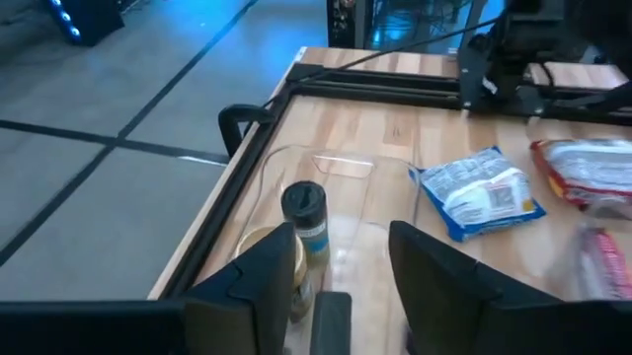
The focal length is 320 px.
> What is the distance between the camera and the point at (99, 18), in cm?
287.3 cm
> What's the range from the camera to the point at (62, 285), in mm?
1313 mm
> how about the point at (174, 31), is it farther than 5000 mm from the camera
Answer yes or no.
No
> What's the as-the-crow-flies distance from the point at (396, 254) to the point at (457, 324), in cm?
3.3 cm
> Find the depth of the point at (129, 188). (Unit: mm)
1657 mm
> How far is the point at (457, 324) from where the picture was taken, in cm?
6.5 cm
